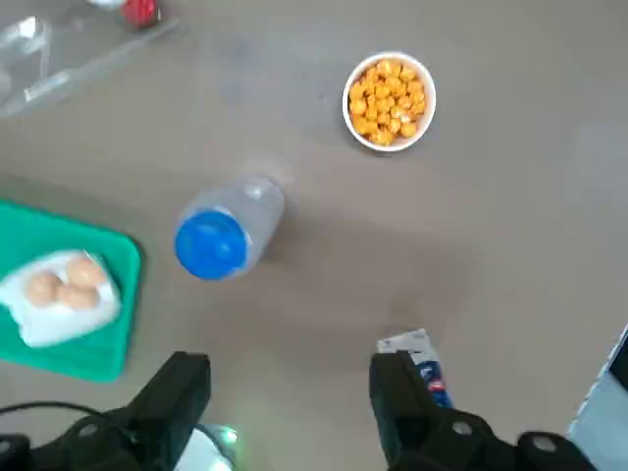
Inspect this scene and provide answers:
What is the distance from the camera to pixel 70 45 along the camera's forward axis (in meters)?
0.520

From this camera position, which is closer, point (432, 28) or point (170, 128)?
point (432, 28)

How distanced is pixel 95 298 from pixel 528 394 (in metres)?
0.745

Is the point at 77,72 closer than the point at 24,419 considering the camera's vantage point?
Yes

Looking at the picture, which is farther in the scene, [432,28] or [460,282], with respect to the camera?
[460,282]

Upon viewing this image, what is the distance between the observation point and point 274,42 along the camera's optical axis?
20.31 inches

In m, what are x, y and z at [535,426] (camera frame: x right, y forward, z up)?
(0.393, 0.678, -0.337)

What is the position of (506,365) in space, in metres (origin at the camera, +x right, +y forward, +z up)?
(0.325, 0.645, -0.216)

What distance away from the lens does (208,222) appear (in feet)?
1.099

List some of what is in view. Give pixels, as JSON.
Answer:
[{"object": "milk carton", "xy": [419, 365]}]

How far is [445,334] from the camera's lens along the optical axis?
63.1 cm

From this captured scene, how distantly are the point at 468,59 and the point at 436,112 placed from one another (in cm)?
8.0

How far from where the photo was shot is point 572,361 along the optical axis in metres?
0.642

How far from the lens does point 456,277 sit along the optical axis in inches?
23.75

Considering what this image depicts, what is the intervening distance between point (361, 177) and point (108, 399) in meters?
0.591

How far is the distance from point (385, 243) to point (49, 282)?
525 mm

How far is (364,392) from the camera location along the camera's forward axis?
26.12 inches

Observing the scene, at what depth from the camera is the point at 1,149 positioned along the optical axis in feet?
1.833
